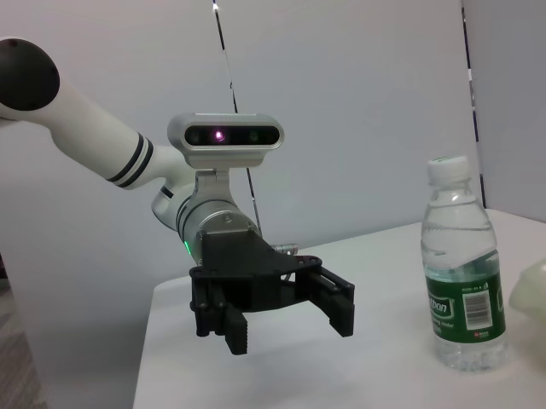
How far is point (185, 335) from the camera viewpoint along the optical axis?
24.35 inches

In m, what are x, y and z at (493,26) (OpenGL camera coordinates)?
(0.328, 0.274, -0.796)

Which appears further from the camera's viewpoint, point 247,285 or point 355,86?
point 355,86

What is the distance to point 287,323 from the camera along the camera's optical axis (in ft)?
1.965

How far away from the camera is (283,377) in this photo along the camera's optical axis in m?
0.484

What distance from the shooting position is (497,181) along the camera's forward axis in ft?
2.879

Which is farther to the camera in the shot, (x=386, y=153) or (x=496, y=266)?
(x=386, y=153)

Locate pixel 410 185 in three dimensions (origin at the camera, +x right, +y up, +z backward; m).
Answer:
(0.232, 0.037, -0.909)

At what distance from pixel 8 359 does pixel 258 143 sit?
91.15 inches

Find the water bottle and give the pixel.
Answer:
(461, 268)

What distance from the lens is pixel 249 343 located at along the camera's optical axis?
1.857 ft

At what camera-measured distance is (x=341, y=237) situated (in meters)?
0.913

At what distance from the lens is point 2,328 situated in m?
2.689

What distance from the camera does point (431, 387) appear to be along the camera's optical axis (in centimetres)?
42.8

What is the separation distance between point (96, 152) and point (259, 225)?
1.512ft

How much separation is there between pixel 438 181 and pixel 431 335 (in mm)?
178

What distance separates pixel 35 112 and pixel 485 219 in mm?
370

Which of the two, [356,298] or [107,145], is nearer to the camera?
[107,145]
